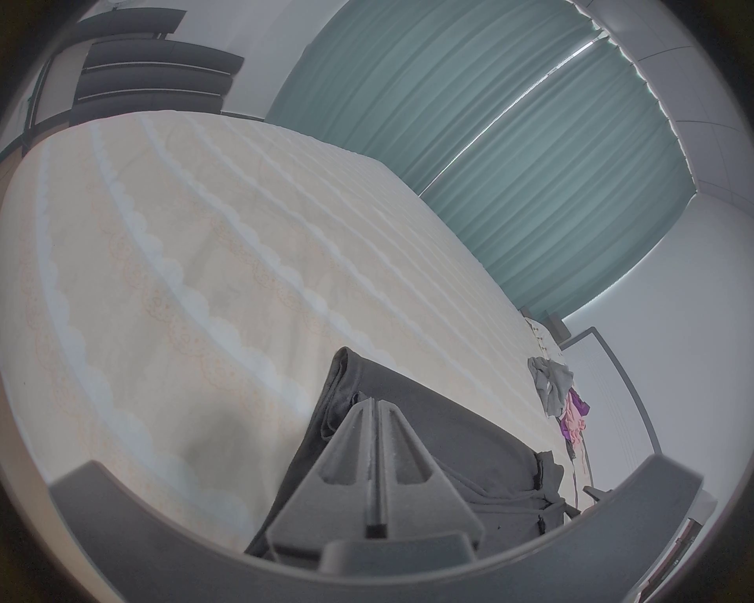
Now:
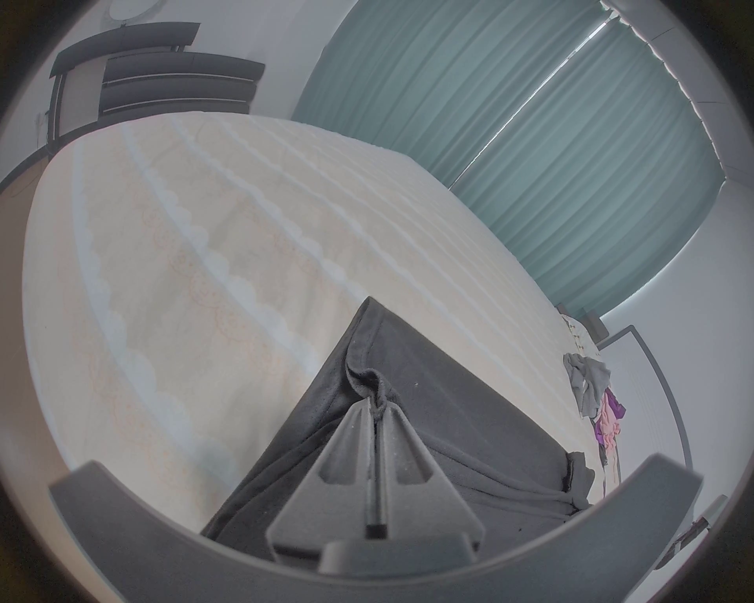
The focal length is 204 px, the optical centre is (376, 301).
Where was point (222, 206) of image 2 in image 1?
[195, 231]
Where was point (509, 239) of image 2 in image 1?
[477, 246]
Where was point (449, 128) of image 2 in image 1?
[424, 135]
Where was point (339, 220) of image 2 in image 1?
[317, 243]
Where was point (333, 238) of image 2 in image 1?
[312, 264]
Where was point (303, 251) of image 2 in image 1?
[284, 283]
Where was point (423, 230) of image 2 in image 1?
[398, 247]
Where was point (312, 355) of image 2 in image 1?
[302, 395]
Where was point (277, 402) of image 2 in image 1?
[275, 447]
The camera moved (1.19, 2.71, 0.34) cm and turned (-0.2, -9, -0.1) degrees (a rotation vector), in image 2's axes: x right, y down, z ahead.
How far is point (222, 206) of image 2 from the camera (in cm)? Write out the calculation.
Match in image 1: (195, 231)
Lens distortion: too large to triangulate
Depth ≈ 14.3 cm
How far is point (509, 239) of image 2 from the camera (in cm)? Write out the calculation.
Match in image 1: (477, 246)
Lens distortion: too large to triangulate
Depth ≈ 130.5 cm
